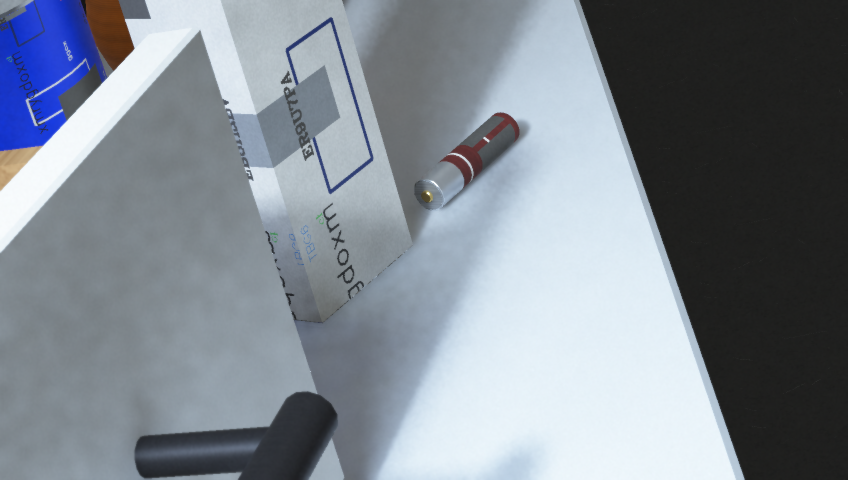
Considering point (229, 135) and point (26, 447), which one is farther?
point (229, 135)

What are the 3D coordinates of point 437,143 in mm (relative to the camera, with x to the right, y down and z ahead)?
(4, -30, 670)

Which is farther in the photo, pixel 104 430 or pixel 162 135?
pixel 162 135

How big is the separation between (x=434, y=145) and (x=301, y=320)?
106mm

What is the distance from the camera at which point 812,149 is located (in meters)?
2.514

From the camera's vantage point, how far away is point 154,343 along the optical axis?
40.6 centimetres

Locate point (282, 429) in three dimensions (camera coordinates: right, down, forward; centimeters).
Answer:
(-2.5, 3.4, 38.3)

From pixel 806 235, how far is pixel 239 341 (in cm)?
194.1

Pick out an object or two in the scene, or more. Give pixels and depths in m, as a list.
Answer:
- battery (466, 161): 0.631 m

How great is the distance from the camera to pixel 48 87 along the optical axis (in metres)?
0.551

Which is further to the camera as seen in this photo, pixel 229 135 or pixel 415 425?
pixel 415 425

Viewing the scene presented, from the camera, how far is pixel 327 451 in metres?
0.475

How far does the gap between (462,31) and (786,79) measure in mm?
2012

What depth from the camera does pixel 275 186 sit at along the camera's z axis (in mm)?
562

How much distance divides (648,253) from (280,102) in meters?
0.104

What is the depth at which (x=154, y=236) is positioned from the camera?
1.345 ft

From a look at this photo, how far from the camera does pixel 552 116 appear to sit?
0.666 m

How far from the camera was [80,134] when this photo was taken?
0.397 metres
